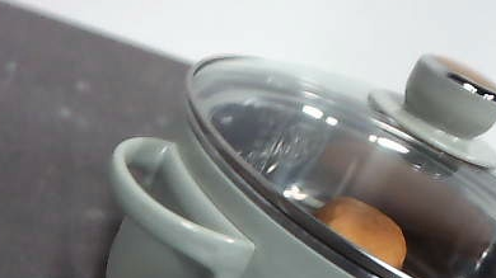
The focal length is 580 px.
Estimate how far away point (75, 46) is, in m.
0.648
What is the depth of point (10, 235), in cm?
34.4
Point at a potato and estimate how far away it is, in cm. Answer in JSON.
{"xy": [361, 232], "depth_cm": 31.0}
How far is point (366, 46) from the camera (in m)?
0.835
